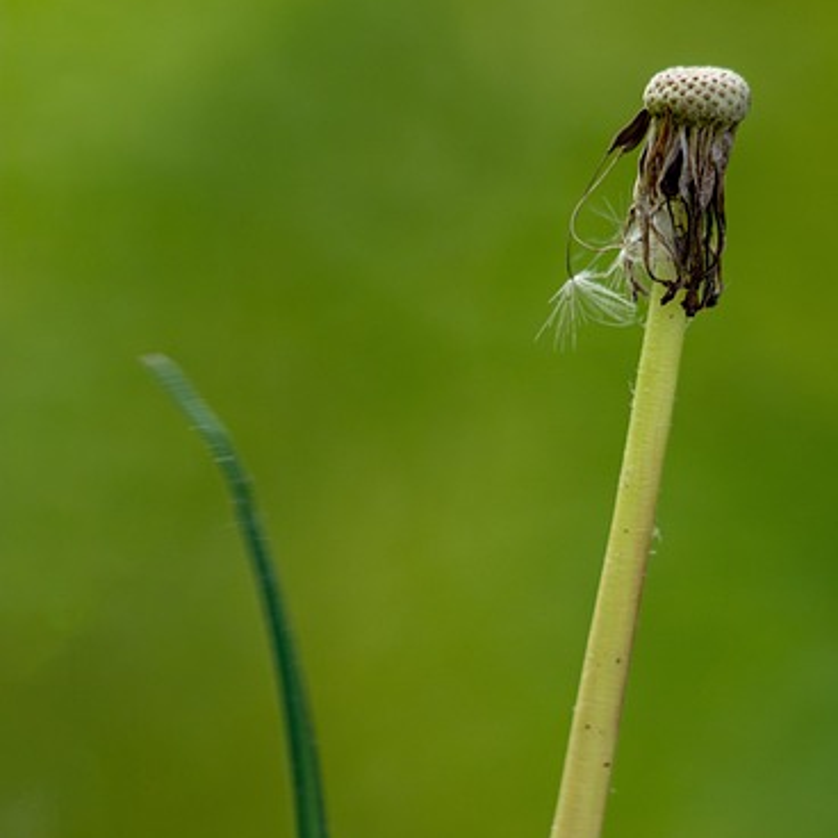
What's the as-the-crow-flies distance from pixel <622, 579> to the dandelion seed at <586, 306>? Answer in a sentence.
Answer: I'd say 2.5 inches.
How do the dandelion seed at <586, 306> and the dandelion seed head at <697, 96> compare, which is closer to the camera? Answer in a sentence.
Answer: That would be the dandelion seed head.
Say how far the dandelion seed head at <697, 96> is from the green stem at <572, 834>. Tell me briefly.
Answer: 2.5 inches
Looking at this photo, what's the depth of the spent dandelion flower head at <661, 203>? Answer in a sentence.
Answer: It's roughly 9.3 inches from the lens.
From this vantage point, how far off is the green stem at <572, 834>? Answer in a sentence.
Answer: I'd estimate 8.4 inches.
